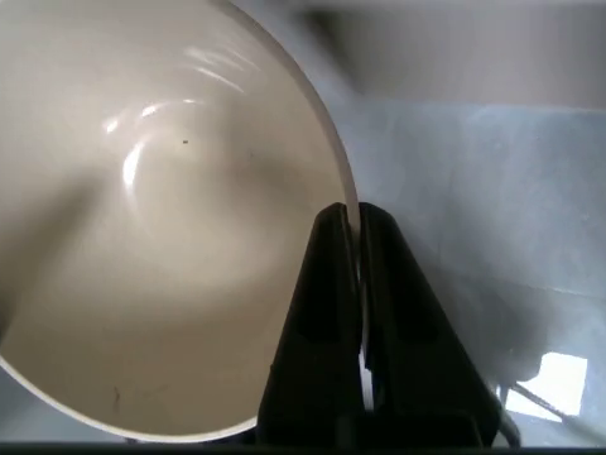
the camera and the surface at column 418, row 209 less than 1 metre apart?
yes
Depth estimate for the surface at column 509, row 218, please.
~0.616 metres
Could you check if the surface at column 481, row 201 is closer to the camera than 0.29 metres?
no
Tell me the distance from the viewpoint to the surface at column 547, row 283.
~0.611 metres
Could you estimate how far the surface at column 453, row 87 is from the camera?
~0.556 metres
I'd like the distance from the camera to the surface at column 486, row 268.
~0.638 metres
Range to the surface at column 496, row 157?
~0.609 metres
